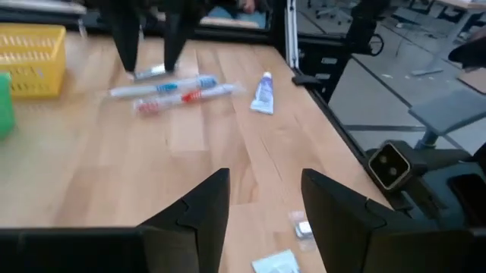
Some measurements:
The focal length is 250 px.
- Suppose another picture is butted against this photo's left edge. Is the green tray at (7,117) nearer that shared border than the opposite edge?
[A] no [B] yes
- [B]
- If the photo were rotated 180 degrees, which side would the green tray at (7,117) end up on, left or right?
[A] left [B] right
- [B]
